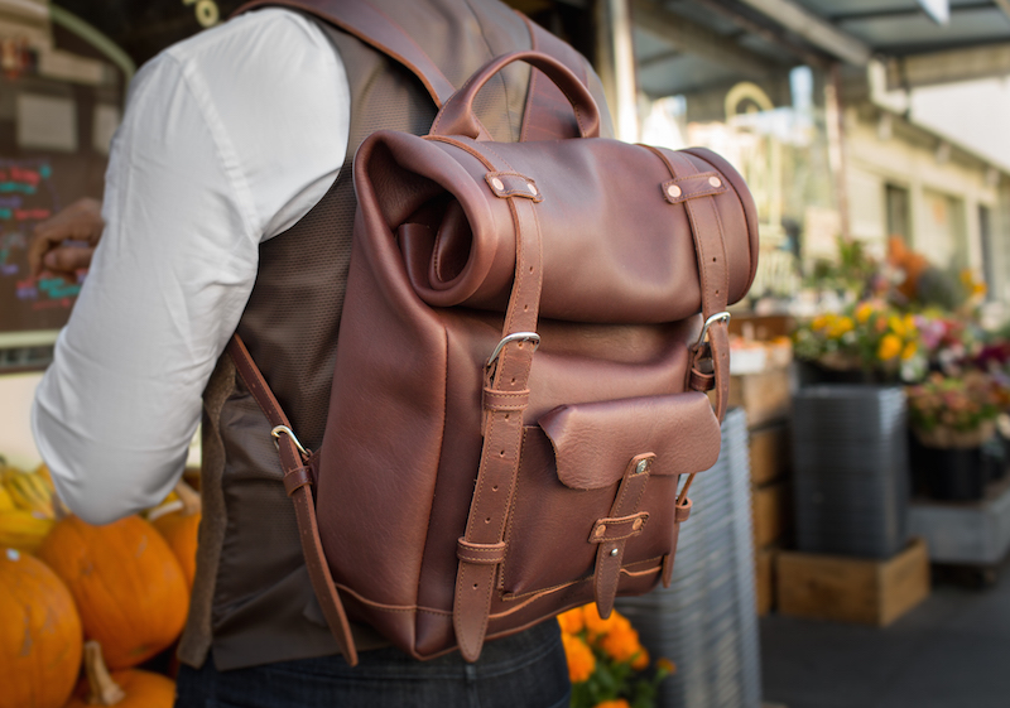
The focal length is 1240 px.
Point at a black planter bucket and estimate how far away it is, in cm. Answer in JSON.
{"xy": [952, 471], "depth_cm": 309.0}
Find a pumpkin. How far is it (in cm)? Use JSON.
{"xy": [120, 584], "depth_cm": 166.7}
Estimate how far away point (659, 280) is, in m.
1.257
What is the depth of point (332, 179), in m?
1.239
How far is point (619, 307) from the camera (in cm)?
124.1
